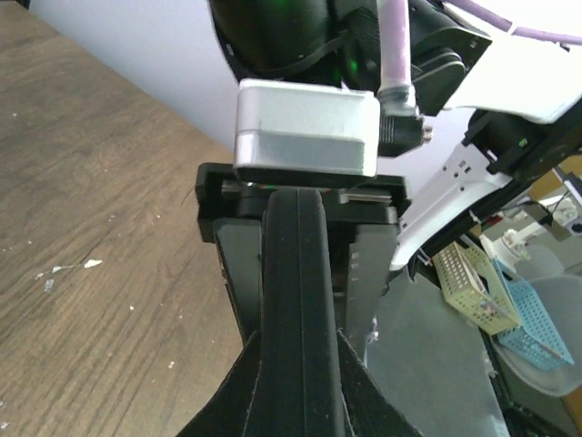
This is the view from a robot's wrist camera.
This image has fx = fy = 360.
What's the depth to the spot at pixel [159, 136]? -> 64.5 cm.
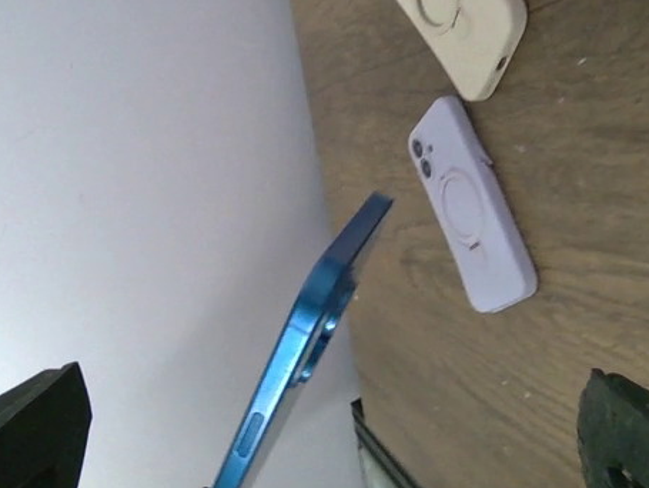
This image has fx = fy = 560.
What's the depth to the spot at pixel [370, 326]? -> 69.4 cm.
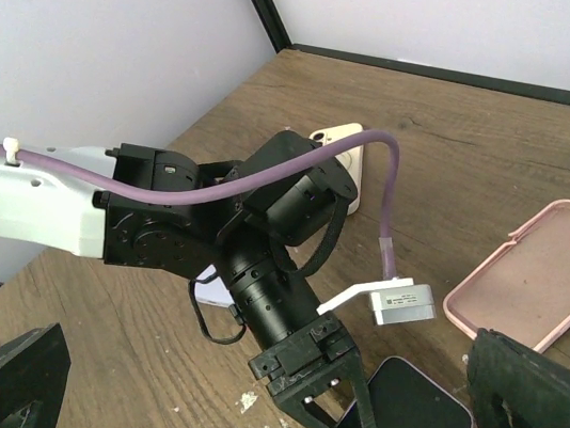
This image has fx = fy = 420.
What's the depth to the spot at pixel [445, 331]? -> 35.2 cm.
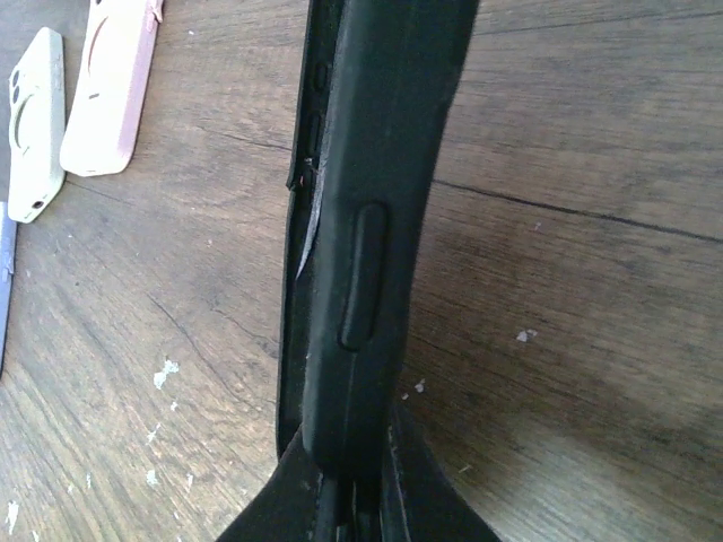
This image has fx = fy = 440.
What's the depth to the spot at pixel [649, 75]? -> 10.2 cm.
